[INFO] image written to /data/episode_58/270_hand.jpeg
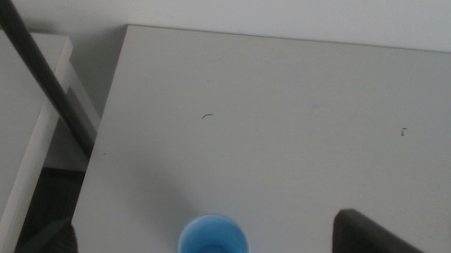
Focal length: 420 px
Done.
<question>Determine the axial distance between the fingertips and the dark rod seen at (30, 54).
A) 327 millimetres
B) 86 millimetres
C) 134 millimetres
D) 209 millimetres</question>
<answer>A</answer>
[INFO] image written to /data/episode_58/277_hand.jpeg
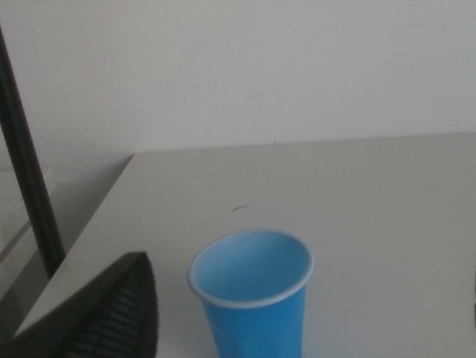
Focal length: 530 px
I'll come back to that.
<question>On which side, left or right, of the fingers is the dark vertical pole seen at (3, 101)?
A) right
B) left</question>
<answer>B</answer>
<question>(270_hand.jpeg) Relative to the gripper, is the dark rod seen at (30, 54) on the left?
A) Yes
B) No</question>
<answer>A</answer>
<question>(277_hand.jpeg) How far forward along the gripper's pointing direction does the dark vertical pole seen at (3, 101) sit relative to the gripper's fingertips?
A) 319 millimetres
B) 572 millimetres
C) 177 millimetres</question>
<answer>A</answer>
